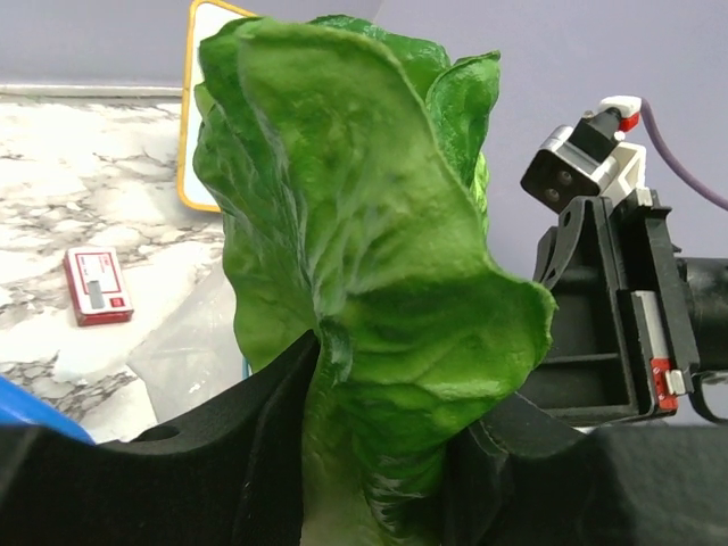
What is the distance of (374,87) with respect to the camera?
0.262 ft

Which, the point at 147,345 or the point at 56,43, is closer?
the point at 147,345

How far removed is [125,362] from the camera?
40.4 cm

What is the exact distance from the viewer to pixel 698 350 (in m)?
0.203

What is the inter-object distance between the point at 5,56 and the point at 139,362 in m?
0.365

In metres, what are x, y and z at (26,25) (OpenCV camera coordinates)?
(-0.337, -0.248, 0.519)

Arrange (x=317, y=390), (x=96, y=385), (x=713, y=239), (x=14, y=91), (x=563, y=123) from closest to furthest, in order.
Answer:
(x=317, y=390) → (x=96, y=385) → (x=14, y=91) → (x=713, y=239) → (x=563, y=123)

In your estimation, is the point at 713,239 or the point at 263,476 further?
the point at 713,239

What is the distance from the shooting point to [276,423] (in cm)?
8.0

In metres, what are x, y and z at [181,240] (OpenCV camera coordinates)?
(-0.184, -0.033, 0.513)

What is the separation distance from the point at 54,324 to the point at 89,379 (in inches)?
2.11

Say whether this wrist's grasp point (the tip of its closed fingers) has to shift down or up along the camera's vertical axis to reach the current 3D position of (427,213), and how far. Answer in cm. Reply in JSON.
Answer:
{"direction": "up", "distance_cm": 2.9}

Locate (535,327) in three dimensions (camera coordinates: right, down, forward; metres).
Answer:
(0.027, 0.009, 0.076)

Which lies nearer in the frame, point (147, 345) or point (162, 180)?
point (147, 345)

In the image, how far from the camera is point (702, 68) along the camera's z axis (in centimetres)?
59.0

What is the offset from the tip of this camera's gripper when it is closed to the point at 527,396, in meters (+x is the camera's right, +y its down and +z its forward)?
(0.064, 0.031, 0.052)

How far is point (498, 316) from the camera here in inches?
2.98

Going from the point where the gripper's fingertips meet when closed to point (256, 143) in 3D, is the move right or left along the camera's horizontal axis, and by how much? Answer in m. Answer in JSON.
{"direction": "left", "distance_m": 0.026}

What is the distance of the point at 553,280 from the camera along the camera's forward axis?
21.5 cm

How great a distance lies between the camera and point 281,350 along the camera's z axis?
0.131 meters

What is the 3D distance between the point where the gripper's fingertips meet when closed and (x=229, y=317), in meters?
0.356

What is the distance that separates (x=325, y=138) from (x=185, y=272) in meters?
0.438

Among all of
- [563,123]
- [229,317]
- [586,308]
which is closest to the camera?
[586,308]

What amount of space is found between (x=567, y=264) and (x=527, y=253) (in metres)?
0.601

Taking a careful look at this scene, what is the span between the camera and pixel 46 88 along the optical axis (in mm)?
561

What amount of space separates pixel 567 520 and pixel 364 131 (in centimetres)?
6.4

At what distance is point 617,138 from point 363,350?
22.8 centimetres
